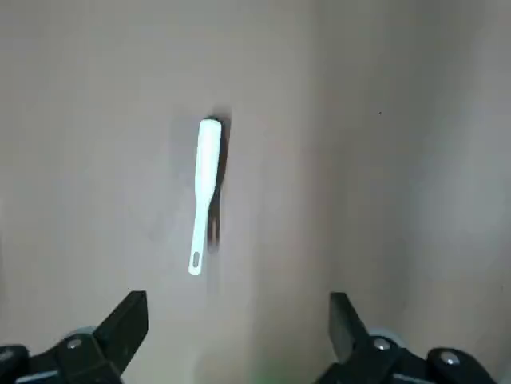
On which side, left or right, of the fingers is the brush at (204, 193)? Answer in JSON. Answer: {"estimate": "left"}
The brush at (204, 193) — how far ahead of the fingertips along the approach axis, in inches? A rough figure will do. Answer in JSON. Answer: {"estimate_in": 16}
